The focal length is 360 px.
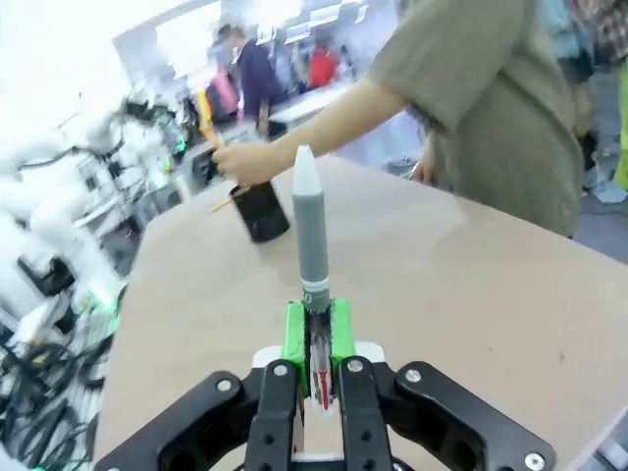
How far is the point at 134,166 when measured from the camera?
2932 millimetres

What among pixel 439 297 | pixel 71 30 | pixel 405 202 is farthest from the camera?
pixel 71 30

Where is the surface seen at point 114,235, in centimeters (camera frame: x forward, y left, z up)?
(295.5, 186.3, 6.2)

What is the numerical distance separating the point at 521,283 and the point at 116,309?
102.9cm

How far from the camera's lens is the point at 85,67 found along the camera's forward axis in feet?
10.598

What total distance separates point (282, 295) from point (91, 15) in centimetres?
466.9

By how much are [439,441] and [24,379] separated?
1046 millimetres

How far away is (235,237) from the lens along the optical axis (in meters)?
0.699

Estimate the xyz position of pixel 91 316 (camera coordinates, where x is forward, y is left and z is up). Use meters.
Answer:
(0.940, 0.692, -0.229)

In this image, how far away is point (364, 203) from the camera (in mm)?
603

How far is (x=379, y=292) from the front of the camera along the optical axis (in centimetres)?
39.3

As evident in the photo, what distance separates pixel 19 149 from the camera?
2.846ft

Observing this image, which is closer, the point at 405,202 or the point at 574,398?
the point at 574,398

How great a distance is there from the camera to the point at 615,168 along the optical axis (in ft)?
5.391

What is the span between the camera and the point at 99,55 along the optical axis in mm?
3332

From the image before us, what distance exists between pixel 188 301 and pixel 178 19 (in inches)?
180.94

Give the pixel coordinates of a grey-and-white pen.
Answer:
(312, 230)

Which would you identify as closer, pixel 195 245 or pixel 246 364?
pixel 246 364
